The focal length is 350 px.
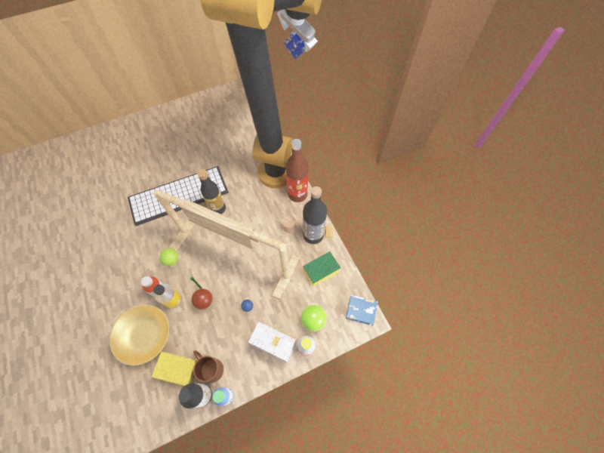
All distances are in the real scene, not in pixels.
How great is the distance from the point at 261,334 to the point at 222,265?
0.302 m

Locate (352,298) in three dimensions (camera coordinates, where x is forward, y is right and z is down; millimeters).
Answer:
(1124, 165, 234)

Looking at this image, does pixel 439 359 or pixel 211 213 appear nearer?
pixel 211 213

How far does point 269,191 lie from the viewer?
1333 millimetres

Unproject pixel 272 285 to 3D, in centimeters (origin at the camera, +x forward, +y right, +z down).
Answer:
(117.2, -10.1, 19.8)

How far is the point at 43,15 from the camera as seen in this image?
1084 millimetres

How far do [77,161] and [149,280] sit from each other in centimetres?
69.2

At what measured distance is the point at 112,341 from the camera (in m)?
1.061

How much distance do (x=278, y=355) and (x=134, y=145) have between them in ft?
3.415

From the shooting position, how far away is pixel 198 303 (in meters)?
1.086

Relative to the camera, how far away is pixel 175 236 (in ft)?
4.104

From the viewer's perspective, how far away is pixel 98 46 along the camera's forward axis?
122.6 centimetres

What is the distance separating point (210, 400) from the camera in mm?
1018

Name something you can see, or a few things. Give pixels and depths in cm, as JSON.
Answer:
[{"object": "bottle", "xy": [195, 395], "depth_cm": 90.1}, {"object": "box", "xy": [362, 310], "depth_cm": 110.7}]

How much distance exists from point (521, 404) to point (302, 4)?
81.96 inches

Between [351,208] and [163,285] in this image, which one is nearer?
[163,285]

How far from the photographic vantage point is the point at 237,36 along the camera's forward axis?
73.1 cm

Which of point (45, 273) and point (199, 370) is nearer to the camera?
point (199, 370)
